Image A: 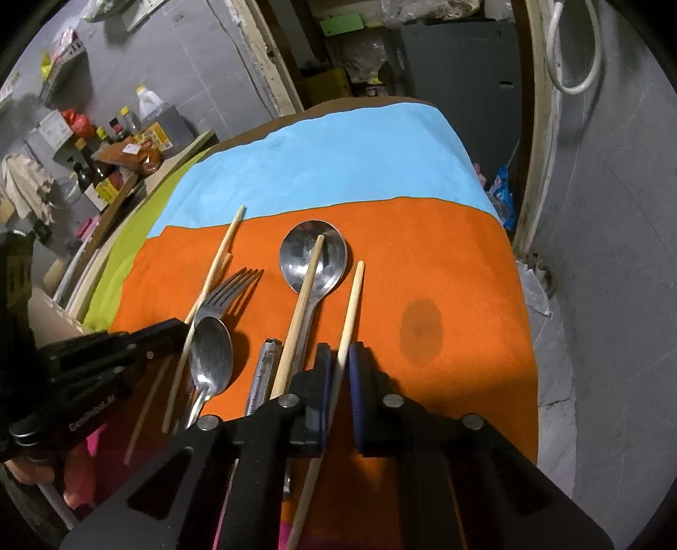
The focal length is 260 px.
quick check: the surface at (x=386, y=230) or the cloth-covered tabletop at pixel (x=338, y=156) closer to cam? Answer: The surface at (x=386, y=230).
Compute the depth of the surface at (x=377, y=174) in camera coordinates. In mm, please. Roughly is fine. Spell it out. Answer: One hundred eighty-three millimetres.
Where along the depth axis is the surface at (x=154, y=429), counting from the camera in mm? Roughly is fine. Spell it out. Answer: One hundred eighteen millimetres.
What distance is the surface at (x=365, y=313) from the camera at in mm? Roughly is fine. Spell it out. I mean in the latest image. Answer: One hundred thirty millimetres.
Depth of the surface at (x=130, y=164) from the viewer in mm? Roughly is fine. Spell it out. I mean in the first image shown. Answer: Four hundred ninety-six millimetres.
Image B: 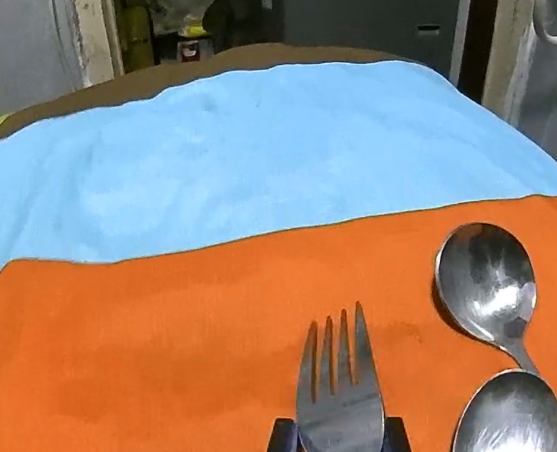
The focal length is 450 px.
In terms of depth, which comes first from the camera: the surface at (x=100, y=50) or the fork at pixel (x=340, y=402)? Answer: The fork at pixel (x=340, y=402).
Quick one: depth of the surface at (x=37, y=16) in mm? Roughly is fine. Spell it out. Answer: Five hundred one millimetres.
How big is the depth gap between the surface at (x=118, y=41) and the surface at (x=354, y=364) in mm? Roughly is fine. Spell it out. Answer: Four hundred eighty-one millimetres.
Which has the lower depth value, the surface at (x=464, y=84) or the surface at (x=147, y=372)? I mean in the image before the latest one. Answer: The surface at (x=147, y=372).
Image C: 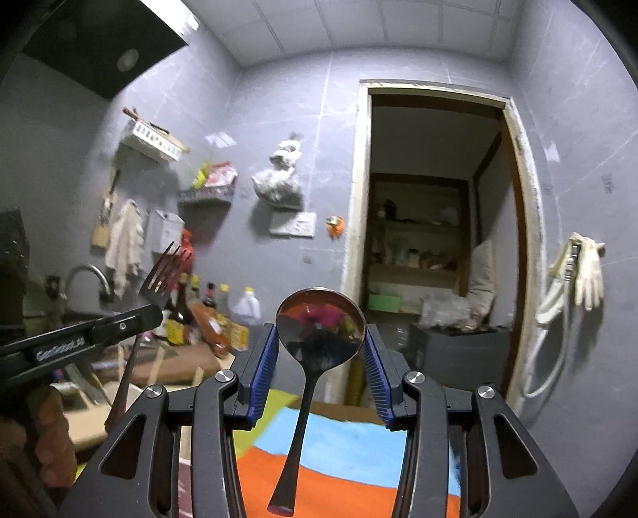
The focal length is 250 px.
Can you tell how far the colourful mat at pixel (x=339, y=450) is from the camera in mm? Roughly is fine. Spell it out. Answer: Three hundred thirty-eight millimetres.
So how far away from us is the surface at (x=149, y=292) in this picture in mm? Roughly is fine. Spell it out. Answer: One hundred sixty millimetres.
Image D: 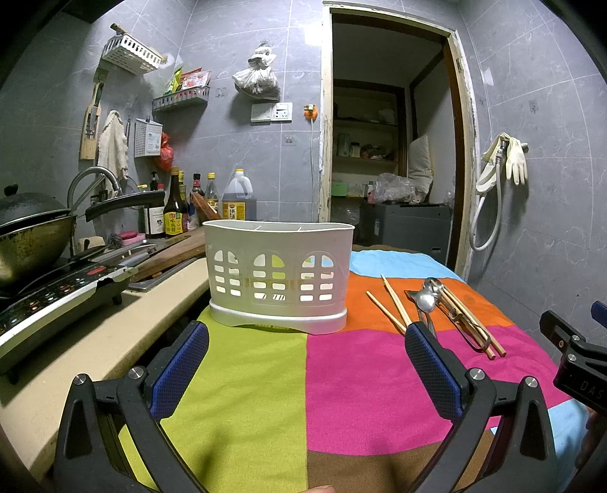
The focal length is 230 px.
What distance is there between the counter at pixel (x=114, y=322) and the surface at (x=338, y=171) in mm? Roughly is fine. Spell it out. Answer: Two thousand one hundred seventy-eight millimetres.
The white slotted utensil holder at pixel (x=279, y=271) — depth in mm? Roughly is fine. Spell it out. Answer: Two hundred fifty-seven millimetres.
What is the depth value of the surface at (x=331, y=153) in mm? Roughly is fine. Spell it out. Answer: Nine hundred ten millimetres.
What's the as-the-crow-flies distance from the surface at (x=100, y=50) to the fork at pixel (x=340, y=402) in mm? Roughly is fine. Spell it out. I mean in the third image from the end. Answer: Six hundred eighteen millimetres.
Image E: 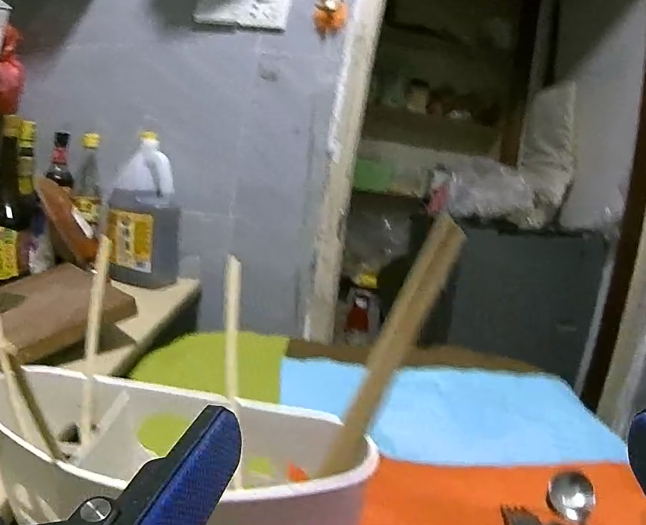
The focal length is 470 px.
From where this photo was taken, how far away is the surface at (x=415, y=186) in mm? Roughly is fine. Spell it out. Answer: Two thousand fifty-five millimetres.
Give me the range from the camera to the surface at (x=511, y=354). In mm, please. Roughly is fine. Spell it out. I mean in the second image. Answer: One hundred thirty-one millimetres.
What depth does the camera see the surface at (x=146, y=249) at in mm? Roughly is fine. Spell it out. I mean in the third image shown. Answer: Eight hundred seventeen millimetres.
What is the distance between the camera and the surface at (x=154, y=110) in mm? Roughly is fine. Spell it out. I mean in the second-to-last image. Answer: Seven hundred thirty-five millimetres.
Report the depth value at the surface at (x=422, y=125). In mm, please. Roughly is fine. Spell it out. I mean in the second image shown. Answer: Two hundred forty-four millimetres.
